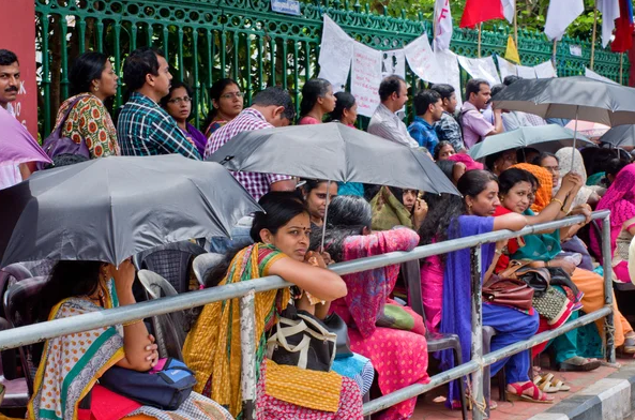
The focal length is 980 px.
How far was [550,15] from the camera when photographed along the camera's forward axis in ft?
37.5

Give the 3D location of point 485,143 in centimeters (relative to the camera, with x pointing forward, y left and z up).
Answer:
(769, -132, 52)

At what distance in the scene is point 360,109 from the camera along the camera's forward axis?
859 cm

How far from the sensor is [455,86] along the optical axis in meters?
9.95

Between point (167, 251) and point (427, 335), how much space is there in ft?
5.21

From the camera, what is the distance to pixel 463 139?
9.23 metres

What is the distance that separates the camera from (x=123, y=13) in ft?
21.6

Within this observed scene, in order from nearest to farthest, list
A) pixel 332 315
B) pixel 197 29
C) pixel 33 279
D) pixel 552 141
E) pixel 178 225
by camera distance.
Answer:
pixel 178 225, pixel 33 279, pixel 332 315, pixel 197 29, pixel 552 141

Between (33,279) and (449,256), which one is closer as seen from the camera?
(33,279)

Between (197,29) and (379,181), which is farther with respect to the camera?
(197,29)

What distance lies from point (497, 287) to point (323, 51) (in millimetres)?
3158

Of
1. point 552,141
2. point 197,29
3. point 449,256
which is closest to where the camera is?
point 449,256

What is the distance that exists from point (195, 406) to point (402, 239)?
1400 millimetres

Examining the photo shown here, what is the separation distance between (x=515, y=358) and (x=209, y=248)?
2.00m

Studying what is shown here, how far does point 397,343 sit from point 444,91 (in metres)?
4.60

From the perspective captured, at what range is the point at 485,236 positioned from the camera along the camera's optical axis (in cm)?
509

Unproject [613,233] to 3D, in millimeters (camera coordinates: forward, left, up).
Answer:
(7633, -2298, -179)

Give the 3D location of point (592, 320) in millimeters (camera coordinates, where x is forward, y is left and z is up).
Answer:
(6389, -1791, -721)

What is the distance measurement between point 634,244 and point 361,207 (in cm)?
151

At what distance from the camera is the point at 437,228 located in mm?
5564

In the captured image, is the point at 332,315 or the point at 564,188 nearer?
the point at 332,315

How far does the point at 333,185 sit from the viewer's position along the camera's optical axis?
16.9 feet

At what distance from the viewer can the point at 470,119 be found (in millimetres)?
9190
